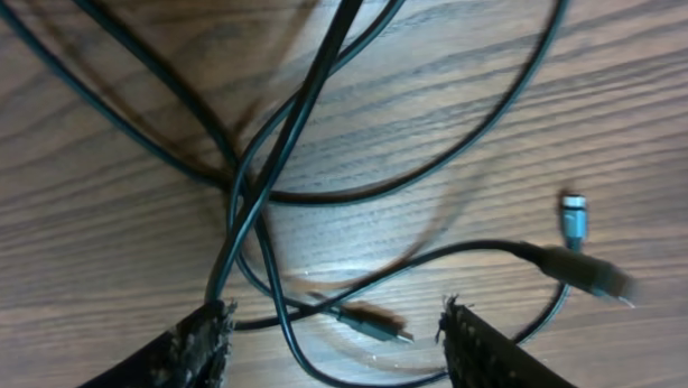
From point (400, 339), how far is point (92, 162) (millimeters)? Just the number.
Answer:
184
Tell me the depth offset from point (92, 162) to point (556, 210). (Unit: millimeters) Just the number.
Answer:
42
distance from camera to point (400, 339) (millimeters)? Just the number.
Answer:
218
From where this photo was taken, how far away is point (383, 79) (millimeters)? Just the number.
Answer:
146
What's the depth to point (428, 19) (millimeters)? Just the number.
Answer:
136
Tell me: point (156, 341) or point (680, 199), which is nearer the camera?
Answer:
point (156, 341)
